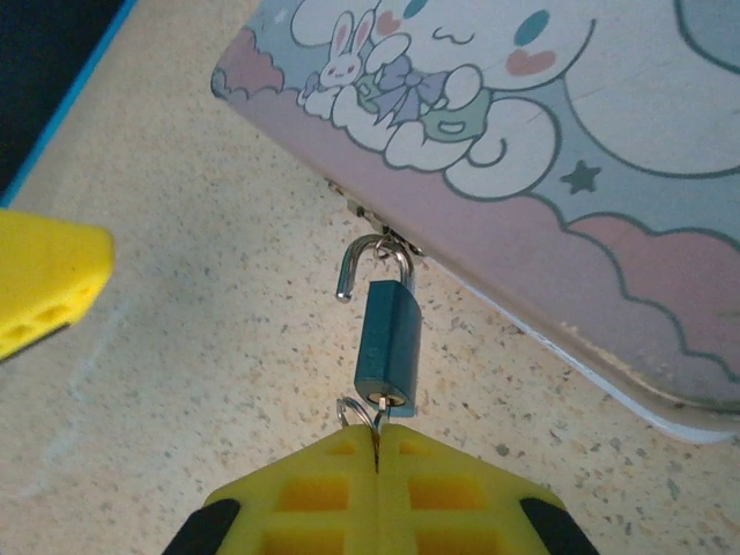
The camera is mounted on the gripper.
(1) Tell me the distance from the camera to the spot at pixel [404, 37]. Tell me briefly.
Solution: Maybe 10.7 centimeters.
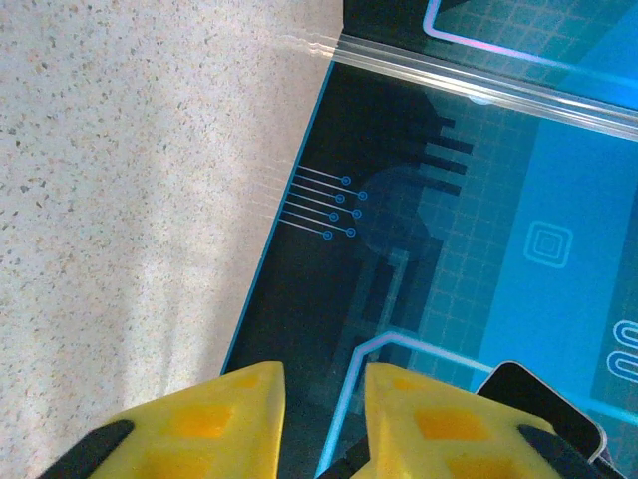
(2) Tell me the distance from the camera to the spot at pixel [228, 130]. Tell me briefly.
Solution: Maybe 37.0 centimeters.
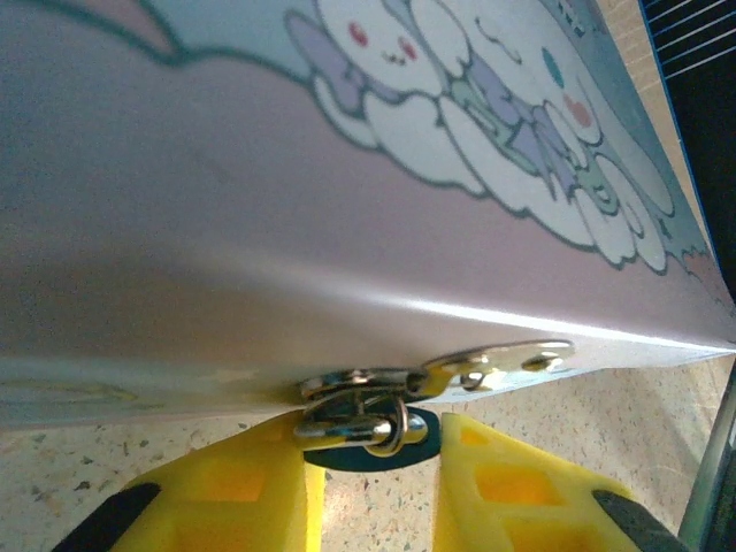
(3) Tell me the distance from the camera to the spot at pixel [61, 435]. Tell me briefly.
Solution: Maybe 9.4 centimeters.
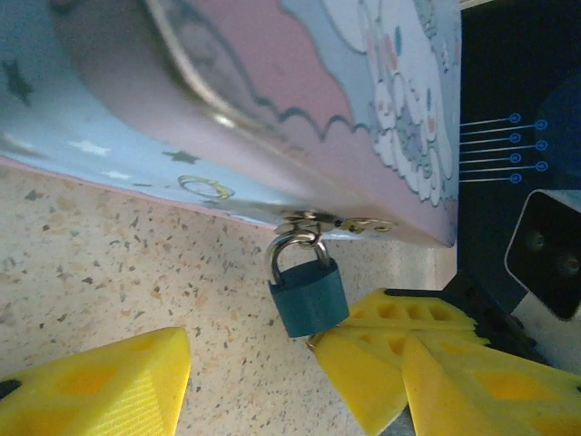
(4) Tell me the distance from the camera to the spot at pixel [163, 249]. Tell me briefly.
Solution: Maybe 12.0 centimeters.
